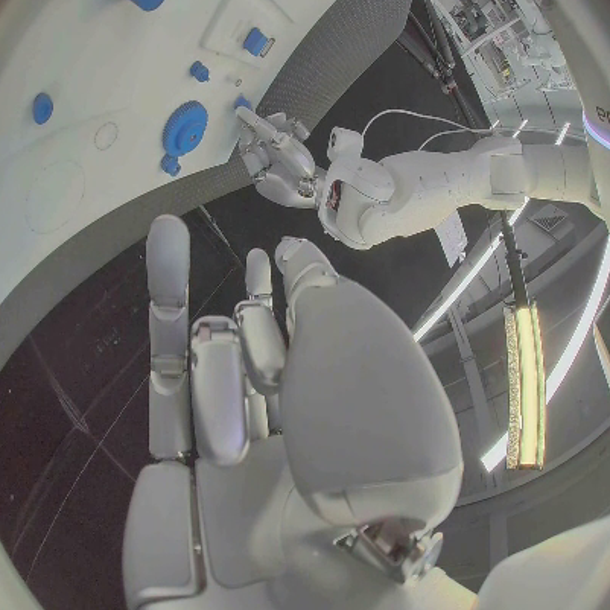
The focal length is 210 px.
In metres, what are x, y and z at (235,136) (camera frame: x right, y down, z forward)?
(-0.122, -0.239, 0.302)

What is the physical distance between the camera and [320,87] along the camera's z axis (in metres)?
0.385

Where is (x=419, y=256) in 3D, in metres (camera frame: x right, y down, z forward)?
(0.634, -0.219, 1.026)

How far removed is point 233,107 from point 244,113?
25 millimetres

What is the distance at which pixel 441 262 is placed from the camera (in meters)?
1.026

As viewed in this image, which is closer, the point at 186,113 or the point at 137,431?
the point at 186,113

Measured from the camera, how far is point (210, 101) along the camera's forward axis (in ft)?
0.627

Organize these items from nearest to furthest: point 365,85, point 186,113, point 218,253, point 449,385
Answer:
point 186,113 → point 365,85 → point 218,253 → point 449,385

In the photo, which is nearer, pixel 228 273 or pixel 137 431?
pixel 137 431

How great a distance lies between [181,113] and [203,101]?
0.121 feet

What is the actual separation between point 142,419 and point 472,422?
2636mm

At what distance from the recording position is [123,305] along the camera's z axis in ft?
1.788

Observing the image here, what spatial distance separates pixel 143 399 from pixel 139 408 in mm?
31

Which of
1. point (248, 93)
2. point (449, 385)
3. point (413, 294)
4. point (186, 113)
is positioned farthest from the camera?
point (449, 385)

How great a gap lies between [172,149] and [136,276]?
0.627 metres

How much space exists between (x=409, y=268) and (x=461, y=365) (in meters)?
1.596

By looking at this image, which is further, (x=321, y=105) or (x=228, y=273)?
(x=228, y=273)

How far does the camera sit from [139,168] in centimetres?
16.9

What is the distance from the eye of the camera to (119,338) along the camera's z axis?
514mm

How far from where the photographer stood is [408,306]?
1.117m

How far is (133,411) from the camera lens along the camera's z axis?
1.642 ft

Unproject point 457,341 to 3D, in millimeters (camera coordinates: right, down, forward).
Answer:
(1780, 333, 1997)

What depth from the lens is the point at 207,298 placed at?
80.3 cm
